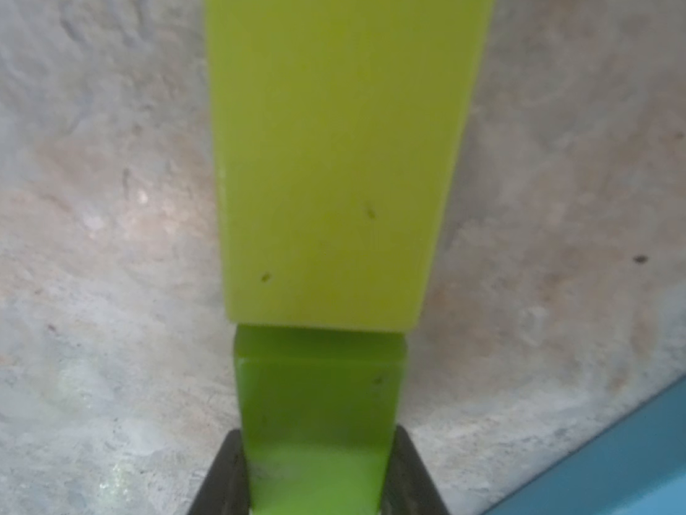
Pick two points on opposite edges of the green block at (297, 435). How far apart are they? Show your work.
Actual size ≈ 2.7 cm
Edge pixels: (242, 432), (392, 441)
Size in pixels = sqrt((392 - 242)^2 + (441 - 432)^2) = 150 px
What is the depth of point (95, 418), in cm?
10.4
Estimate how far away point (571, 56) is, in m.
0.059
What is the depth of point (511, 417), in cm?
9.9
